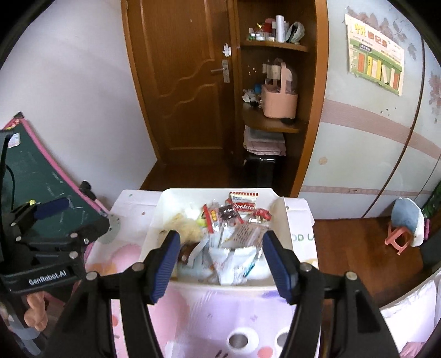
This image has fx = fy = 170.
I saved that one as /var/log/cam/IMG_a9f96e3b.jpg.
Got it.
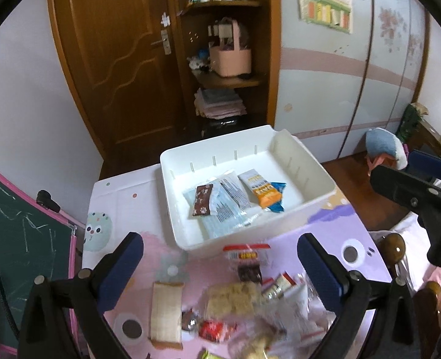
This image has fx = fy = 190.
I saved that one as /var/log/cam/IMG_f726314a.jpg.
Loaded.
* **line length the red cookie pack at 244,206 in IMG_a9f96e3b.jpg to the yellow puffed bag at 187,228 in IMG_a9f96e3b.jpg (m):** 0.16
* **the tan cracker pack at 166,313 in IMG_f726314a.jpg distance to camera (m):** 0.25
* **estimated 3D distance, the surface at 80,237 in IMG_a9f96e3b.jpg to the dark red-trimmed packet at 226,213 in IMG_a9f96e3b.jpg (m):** 0.34
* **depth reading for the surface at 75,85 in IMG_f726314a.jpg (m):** 0.95
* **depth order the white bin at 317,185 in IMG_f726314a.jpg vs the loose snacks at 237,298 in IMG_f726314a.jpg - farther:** white bin
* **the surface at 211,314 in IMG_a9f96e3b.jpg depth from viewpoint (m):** 0.29
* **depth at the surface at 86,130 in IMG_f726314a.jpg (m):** 1.21
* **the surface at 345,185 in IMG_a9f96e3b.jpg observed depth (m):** 0.87
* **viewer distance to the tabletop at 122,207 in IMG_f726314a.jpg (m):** 0.42
